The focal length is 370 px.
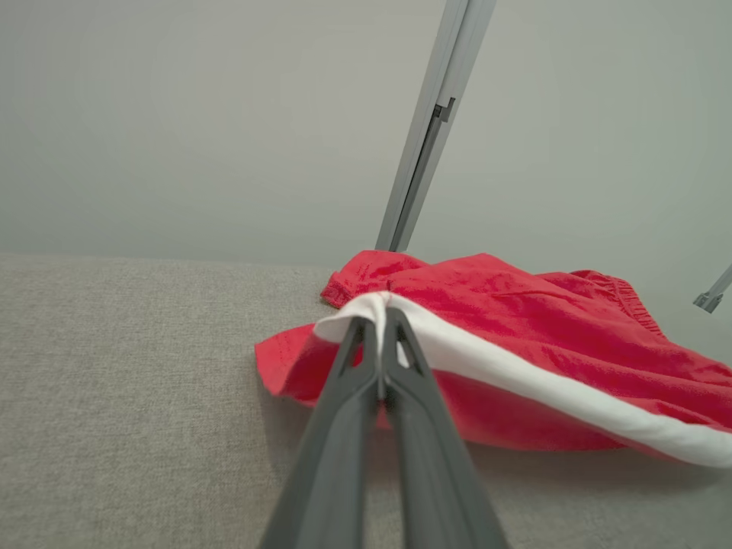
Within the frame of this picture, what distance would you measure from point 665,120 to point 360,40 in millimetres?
603

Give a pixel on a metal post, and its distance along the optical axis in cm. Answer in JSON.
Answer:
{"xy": [427, 130], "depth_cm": 58.4}

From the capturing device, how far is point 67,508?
12.8 centimetres

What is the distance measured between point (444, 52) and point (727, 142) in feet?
2.26

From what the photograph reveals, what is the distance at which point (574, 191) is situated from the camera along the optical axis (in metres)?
0.71

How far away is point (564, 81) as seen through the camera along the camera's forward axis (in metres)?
0.59

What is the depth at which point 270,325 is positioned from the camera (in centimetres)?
23.9

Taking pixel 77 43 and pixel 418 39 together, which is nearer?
pixel 77 43

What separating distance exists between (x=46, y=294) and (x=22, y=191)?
1.237 ft

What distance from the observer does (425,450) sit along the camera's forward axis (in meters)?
0.06

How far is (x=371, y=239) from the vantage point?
65.9 centimetres

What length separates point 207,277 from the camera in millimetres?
273

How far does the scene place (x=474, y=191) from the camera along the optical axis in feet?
2.18

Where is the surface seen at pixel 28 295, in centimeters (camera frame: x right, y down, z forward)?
(-19.1, 1.2, 21.6)

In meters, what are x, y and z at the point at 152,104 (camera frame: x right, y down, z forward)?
(-0.258, -0.207, 0.469)

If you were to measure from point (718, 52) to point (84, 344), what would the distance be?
98.5 centimetres

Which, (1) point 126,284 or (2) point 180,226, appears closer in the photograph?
(1) point 126,284

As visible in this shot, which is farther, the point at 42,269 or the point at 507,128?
the point at 507,128
